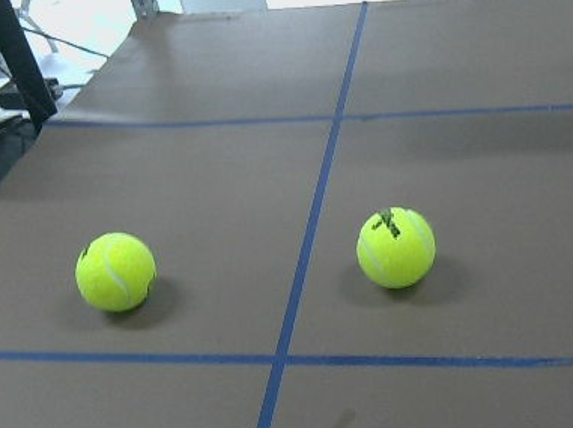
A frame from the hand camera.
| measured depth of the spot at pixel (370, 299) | 61 cm. |
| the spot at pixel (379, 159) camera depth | 80 cm. |
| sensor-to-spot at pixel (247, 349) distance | 59 cm. |
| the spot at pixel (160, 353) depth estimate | 60 cm. |
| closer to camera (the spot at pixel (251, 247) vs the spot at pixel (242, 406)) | The spot at pixel (242, 406). |
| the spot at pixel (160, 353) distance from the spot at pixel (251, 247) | 15 cm. |
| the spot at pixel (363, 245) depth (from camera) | 60 cm. |
